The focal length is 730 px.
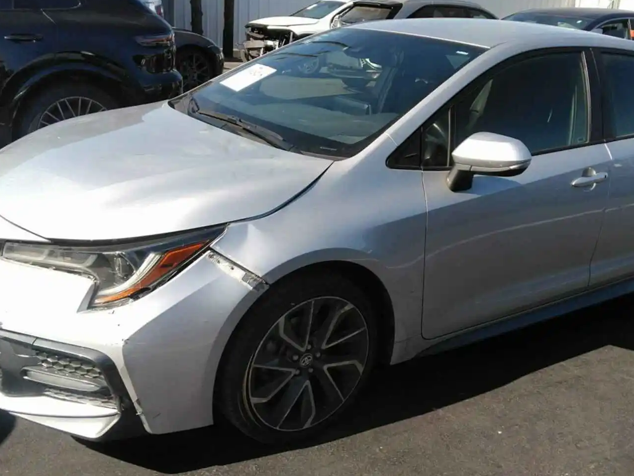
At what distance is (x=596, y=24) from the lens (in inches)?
361

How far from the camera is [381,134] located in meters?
3.03

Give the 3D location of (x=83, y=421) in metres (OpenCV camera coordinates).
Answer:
(-0.79, 0.62, 2.53)

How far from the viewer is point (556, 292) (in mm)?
3641

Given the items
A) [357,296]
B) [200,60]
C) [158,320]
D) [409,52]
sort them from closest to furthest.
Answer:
[158,320], [357,296], [409,52], [200,60]

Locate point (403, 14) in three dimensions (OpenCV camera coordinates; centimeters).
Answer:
(125, -324, 1058)

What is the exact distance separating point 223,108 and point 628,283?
7.96 ft

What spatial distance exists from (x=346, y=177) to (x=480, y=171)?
56 centimetres

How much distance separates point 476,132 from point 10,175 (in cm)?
195

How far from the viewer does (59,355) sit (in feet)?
8.07

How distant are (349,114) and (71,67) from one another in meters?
3.47

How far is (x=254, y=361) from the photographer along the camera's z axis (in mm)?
2678

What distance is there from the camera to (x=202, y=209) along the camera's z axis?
101 inches

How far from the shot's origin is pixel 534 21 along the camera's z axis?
971cm

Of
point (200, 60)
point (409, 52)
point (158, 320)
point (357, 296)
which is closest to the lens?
point (158, 320)

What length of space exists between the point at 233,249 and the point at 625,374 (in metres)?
2.28

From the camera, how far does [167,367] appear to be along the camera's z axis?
8.11 feet

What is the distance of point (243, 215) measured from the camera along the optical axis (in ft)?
8.55

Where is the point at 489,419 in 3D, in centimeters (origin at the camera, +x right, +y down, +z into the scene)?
(76, 80, 322)

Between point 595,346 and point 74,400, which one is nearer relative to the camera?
point 74,400

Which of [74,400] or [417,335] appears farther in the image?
[417,335]

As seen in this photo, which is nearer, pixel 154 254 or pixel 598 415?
pixel 154 254

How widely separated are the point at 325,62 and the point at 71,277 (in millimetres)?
1908
